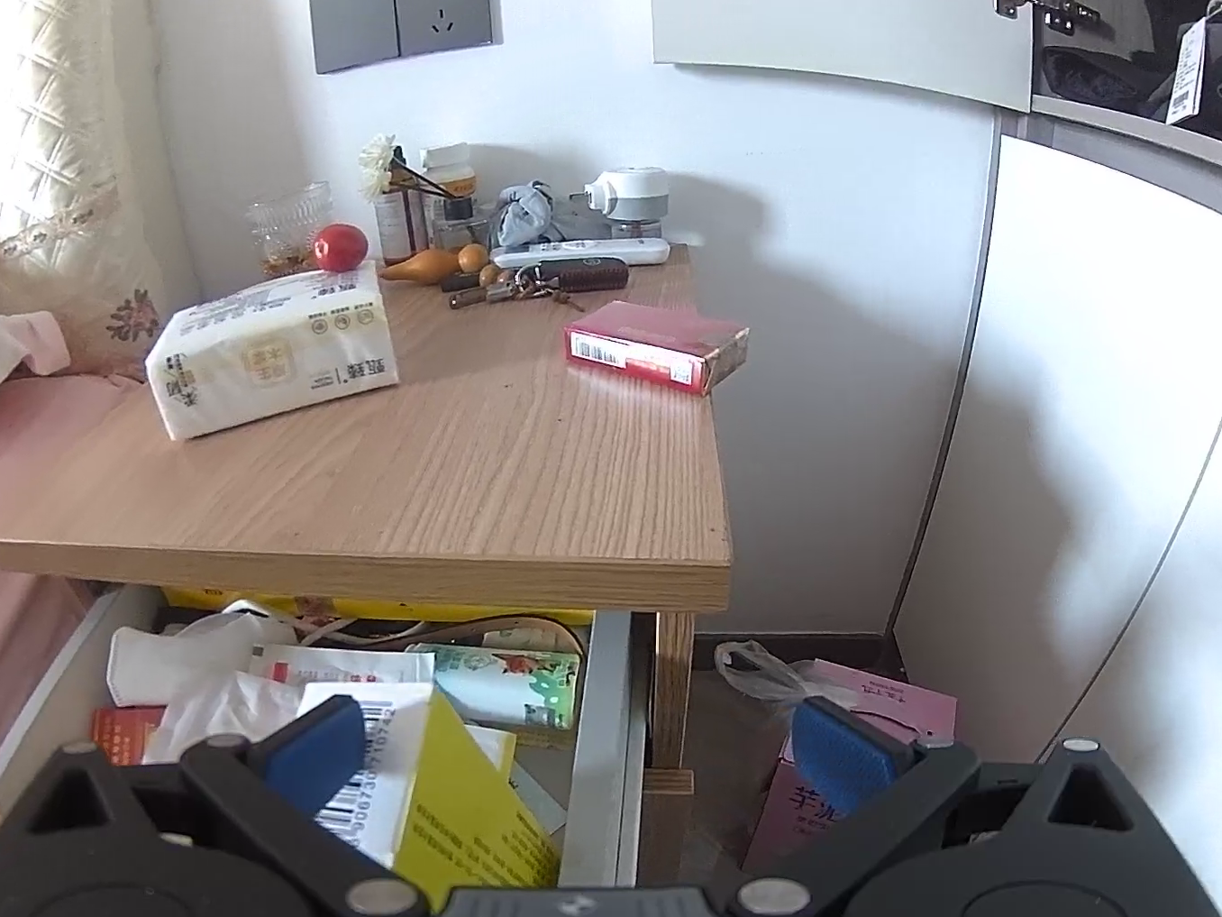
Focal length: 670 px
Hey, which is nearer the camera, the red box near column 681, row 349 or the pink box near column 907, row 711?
The red box
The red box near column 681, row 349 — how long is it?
91 millimetres
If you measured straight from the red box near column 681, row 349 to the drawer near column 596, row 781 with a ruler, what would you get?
198 millimetres
